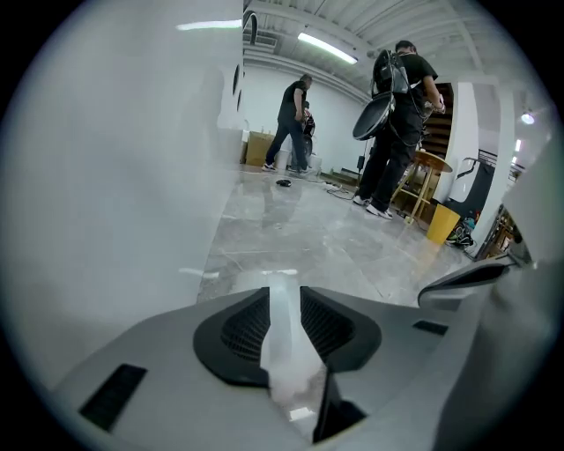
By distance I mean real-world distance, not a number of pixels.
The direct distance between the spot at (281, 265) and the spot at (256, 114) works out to 3.449 meters.
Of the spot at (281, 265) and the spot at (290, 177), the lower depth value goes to the spot at (281, 265).
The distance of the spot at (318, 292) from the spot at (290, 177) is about 1.688 meters.
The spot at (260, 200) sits 0.652 meters from the camera.
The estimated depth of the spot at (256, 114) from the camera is 2.481 meters.
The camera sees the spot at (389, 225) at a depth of 0.771 meters.
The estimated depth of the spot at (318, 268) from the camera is 0.308 meters.
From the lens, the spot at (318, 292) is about 0.090 meters away.
